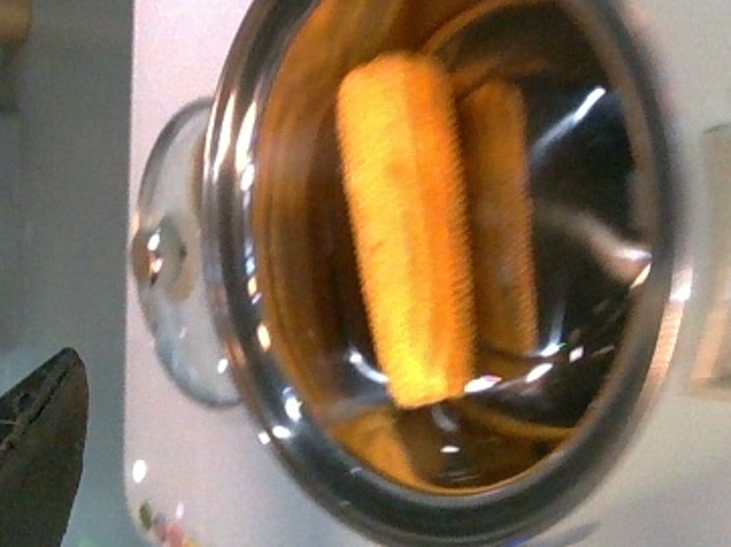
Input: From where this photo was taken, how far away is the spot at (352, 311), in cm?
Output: 38.1 cm
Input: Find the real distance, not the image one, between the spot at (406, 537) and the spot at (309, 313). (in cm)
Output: 11.8 cm
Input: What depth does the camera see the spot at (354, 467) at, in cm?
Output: 32.0 cm
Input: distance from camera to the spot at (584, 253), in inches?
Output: 13.6 in
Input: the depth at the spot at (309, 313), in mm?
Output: 373 mm
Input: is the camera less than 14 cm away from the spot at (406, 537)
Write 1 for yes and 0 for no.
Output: 0
